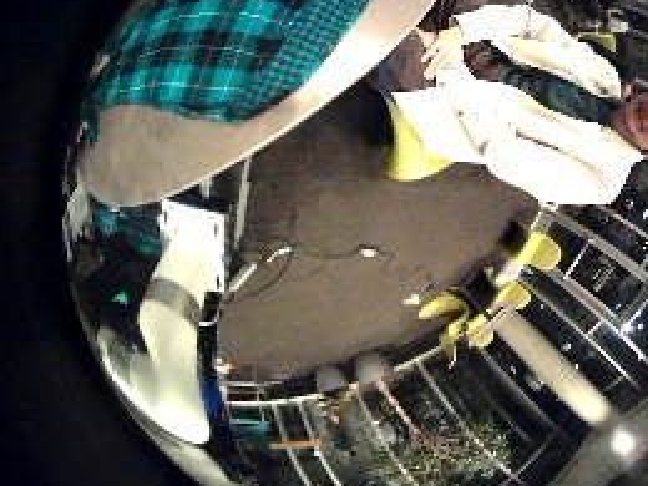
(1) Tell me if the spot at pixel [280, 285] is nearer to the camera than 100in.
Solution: yes
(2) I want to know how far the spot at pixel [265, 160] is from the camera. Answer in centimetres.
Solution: roughly 91.8cm
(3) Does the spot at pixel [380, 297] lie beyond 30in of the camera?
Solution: yes
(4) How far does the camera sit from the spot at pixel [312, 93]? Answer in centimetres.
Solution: roughly 18.4cm
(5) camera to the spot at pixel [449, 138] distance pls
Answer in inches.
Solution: roughly 15.1in
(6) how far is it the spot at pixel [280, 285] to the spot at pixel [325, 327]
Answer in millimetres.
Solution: roughly 768mm
